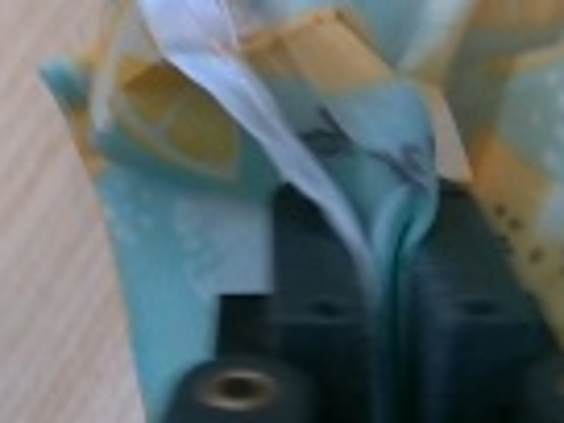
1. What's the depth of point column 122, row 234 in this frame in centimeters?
roughly 11.4 centimetres
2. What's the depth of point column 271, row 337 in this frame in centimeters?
roughly 8.0 centimetres
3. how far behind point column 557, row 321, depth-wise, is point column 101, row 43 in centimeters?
roughly 2.1 centimetres
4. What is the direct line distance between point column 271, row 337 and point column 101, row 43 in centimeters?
roughly 5.6 centimetres
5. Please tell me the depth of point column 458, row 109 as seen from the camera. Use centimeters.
roughly 10.6 centimetres
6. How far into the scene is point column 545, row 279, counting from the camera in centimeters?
roughly 9.8 centimetres
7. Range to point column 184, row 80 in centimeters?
roughly 9.9 centimetres
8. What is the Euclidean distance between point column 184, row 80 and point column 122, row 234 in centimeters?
roughly 2.5 centimetres
